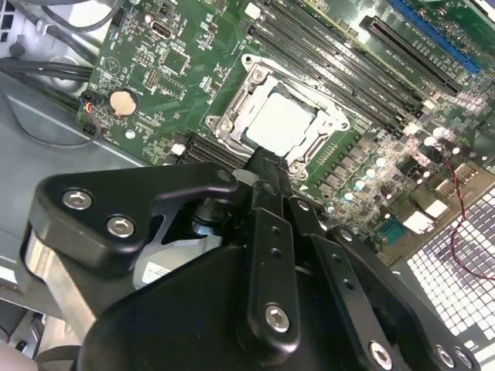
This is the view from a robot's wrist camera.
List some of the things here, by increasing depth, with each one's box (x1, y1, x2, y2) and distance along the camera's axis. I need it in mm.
1. black cable: [0, 86, 101, 149]; 216 mm
2. black cable: [42, 0, 125, 33]; 231 mm
3. black cable: [0, 58, 93, 75]; 243 mm
4. black cable: [9, 0, 97, 65]; 243 mm
5. black cable: [5, 68, 90, 82]; 245 mm
6. green motherboard: [83, 0, 495, 240]; 245 mm
7. thin red wire: [446, 160, 495, 281]; 258 mm

